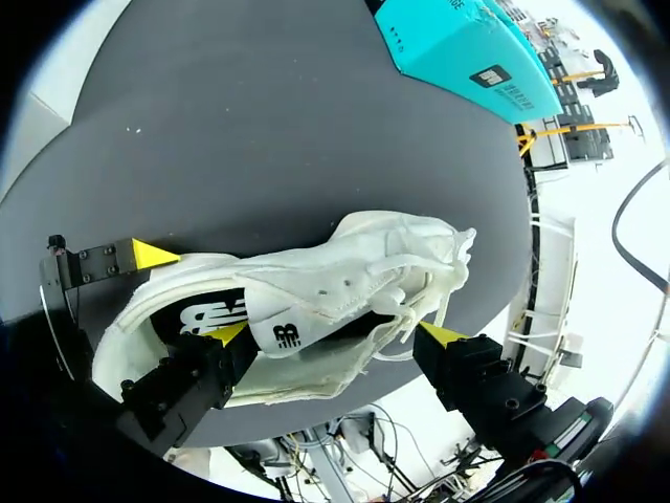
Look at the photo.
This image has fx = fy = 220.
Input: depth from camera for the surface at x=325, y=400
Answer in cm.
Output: 20.4
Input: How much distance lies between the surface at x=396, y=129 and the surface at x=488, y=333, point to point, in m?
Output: 2.323
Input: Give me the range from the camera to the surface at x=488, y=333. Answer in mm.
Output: 1723
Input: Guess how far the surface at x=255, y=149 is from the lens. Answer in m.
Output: 0.162
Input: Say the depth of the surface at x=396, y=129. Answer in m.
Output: 0.213
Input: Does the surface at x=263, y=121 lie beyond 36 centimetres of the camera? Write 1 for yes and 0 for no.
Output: 0
